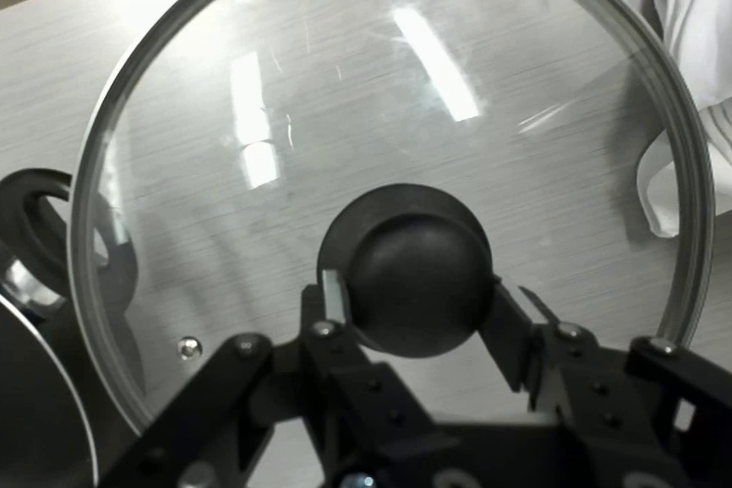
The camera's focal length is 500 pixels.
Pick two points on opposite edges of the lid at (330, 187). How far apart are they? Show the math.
Actual size ≈ 24.0 cm
Endpoints: (70, 229), (699, 128)
Size in the image = √((699 - 70)² + (229 - 128)²) = 637 px
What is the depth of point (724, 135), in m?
0.25
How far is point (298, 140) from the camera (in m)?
0.32
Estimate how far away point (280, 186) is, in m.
0.33
